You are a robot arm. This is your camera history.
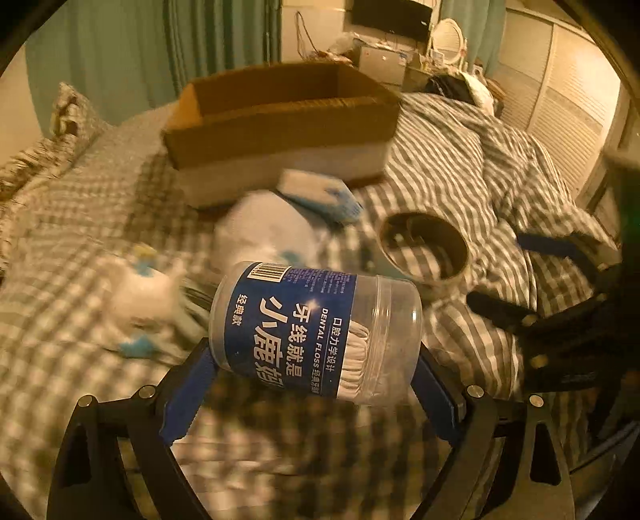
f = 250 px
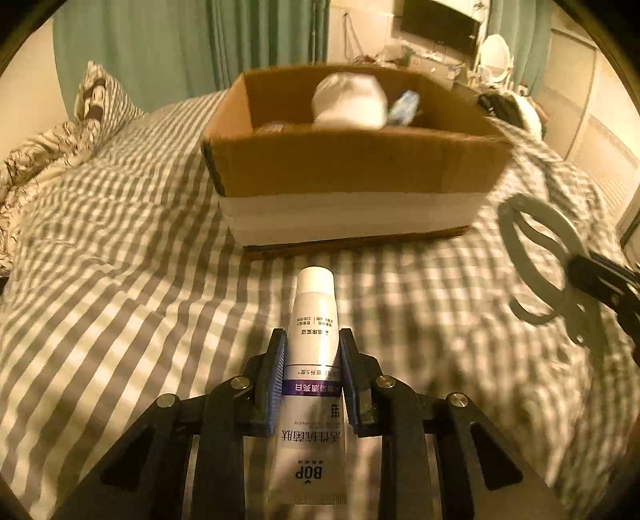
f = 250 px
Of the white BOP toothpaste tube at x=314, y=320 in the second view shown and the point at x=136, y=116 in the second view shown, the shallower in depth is the white BOP toothpaste tube at x=314, y=320 in the second view shown.
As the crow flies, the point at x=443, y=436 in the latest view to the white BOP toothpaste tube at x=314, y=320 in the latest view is 72 millimetres.
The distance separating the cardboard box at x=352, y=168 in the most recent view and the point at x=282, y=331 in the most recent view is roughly 93 millimetres.
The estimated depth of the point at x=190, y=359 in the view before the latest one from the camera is 88 millimetres.
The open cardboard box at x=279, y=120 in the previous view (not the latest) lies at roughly 167 millimetres from the camera.
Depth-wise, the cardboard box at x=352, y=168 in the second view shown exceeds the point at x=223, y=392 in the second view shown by 54 millimetres.
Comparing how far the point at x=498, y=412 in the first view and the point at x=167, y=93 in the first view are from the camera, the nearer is the point at x=498, y=412 in the first view.
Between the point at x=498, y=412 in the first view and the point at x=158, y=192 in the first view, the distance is 366 millimetres.
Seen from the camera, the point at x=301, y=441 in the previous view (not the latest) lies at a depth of 122 millimetres.
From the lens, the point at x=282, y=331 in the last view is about 111 millimetres away.
